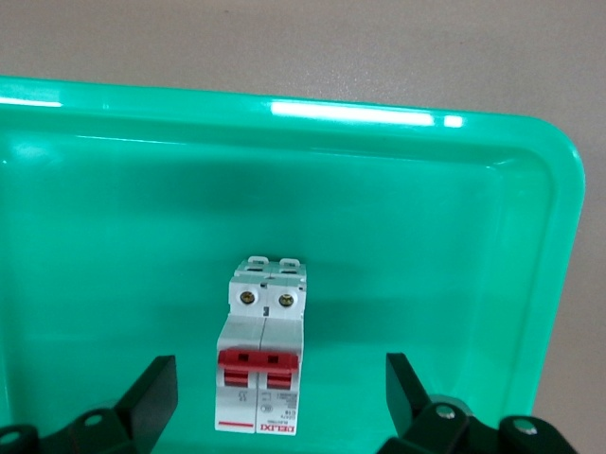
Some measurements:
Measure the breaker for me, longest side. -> 87 millimetres
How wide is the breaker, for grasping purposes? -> 36 millimetres
